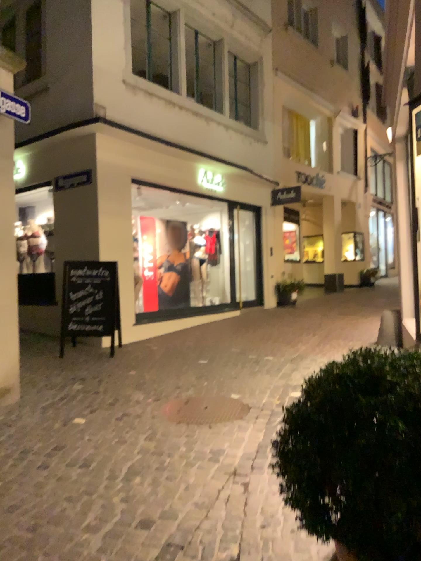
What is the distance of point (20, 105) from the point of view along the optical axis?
406cm

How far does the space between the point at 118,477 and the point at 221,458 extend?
25.9 inches

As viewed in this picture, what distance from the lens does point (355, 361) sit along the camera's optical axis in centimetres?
132

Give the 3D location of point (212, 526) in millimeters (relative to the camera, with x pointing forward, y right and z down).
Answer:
(2248, 15, 1206)

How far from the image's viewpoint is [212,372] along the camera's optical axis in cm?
495

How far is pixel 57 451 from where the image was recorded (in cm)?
310

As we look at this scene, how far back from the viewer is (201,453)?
3053mm

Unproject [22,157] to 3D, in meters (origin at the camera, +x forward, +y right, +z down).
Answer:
(4.82, -1.93, -1.20)

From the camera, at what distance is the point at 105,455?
303cm

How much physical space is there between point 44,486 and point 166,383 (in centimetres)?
206

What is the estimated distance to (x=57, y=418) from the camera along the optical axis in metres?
3.71

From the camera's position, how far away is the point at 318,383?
1357 mm

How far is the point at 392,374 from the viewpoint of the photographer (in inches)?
47.2

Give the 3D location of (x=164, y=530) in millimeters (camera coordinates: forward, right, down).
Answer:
(2221, -214, 1212)
